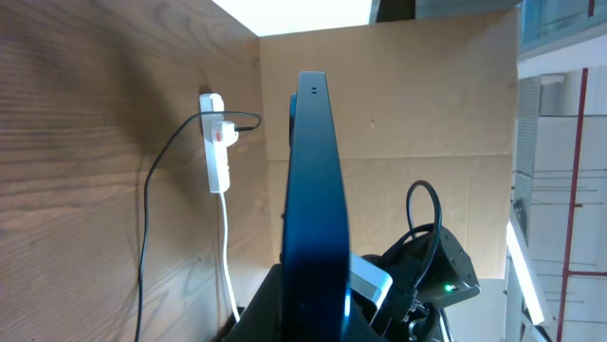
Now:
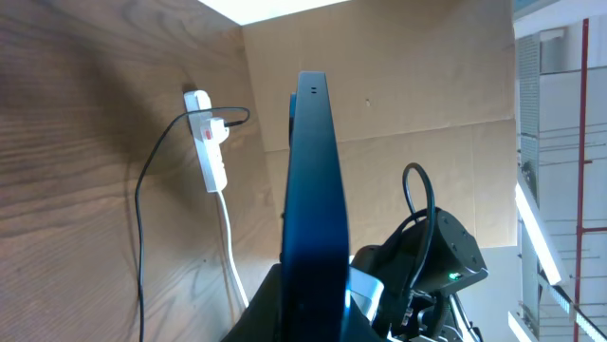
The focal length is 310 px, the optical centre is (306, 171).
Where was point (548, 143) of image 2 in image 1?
[541, 183]
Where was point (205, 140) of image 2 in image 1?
[214, 141]
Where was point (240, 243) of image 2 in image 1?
[234, 247]
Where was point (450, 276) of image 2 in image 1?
[446, 288]
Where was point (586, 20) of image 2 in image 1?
[585, 69]
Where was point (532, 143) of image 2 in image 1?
[526, 182]
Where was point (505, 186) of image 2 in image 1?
[496, 219]
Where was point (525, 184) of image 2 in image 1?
[516, 221]
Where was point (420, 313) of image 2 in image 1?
[411, 324]
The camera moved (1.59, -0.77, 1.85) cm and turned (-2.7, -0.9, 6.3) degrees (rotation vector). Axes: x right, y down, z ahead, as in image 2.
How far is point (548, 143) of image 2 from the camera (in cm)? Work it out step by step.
Same point in image 1: (541, 183)
Lens distortion: small
With the camera's turn undone = (541, 183) rotated by (2.7, 0.9, -6.3) degrees = (548, 142)
Disparity in y = 142 - 143 = -1 px, too small to triangulate
Estimated depth ~ 285.7 cm
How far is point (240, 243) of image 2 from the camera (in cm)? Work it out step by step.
Same point in image 1: (234, 247)
Lens distortion: small
With the camera's turn undone = (234, 247) rotated by (2.7, 0.9, -6.3) degrees = (248, 239)
Disparity in x = 248 - 240 = 8 px, too small to triangulate
Estimated depth ~ 77.1 cm
